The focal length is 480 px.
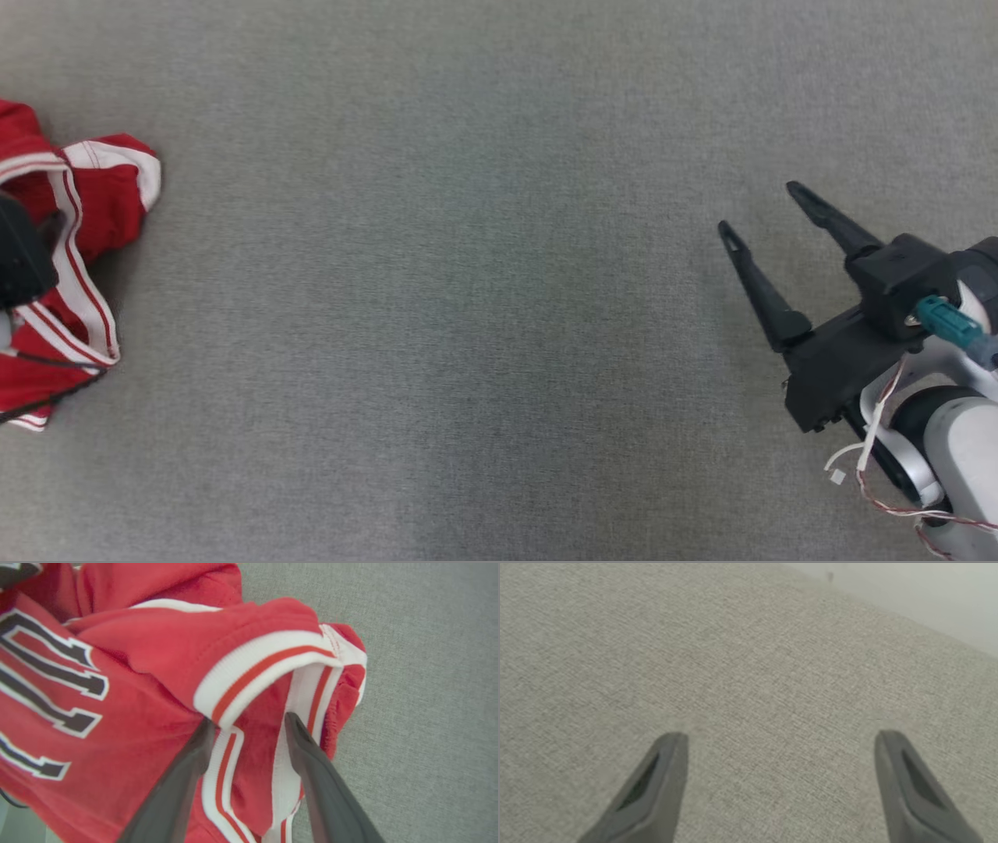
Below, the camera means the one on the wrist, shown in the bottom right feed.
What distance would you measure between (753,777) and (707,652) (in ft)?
0.270

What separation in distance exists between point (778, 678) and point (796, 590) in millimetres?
100

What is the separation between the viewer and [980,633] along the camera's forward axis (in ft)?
1.457

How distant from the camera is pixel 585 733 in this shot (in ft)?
0.684

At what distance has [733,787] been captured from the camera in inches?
7.70

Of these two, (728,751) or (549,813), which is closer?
(549,813)

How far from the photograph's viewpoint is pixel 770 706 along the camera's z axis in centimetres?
23.1

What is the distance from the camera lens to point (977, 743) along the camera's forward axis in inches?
9.01

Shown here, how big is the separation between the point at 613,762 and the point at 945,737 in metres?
0.155

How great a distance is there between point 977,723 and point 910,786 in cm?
17.8

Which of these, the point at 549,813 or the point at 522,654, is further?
the point at 522,654

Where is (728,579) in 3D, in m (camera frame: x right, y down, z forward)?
(-0.013, -0.081, 0.314)

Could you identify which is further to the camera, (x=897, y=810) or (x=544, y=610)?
(x=544, y=610)

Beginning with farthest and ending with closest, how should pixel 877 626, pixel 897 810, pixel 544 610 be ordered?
pixel 877 626 → pixel 544 610 → pixel 897 810

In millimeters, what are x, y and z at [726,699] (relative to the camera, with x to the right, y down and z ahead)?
(-10, -1, 231)

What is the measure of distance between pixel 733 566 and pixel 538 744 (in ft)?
0.606

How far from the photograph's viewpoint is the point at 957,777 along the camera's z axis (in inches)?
8.29

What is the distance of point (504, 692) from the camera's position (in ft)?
0.725

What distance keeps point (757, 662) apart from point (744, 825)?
0.097m

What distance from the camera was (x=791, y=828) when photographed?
0.185 metres

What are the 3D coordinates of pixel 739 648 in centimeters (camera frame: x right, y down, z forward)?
(-0.5, -2.9, 26.0)

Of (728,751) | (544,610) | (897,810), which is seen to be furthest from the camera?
(544,610)

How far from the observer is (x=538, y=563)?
0.971ft
